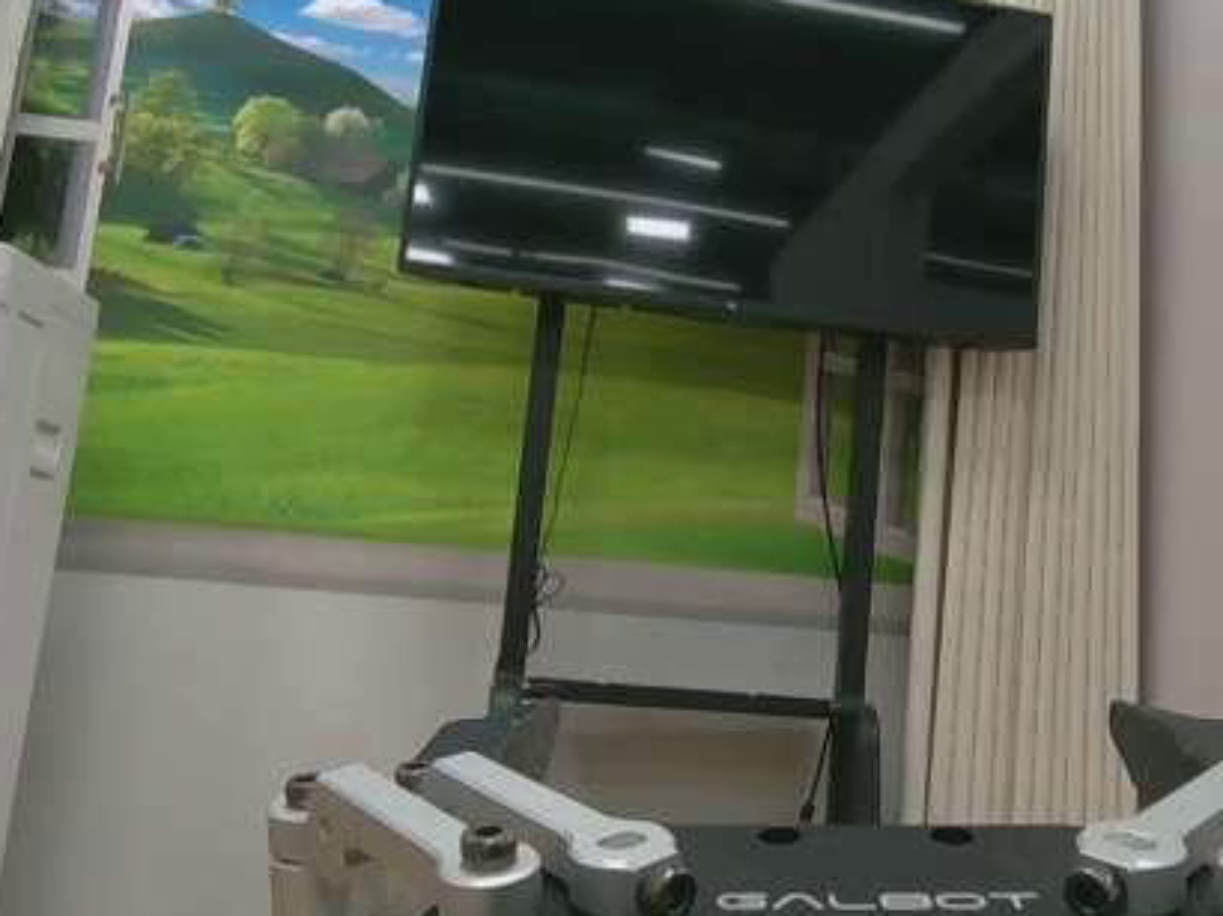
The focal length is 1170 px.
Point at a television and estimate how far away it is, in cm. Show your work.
Pixel: (717, 126)
Endpoints: (421, 94), (1042, 181)
Apparent size = sqrt((1042 - 421)^2 + (181 - 94)^2) = 627 px
Real size ≈ 96.3 cm
Distance from the camera = focal length * real size / apparent size = 1170 * 96.3 / 627 = 179.7 cm
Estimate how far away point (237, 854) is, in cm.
178.9
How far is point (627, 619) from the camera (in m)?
1.919
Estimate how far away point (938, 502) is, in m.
1.899
